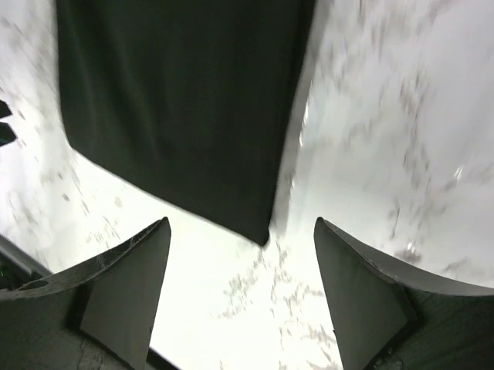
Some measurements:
Looking at this frame, how far are the fingertips from the black cloth at <177, 89> (centimeters)? Answer: 11
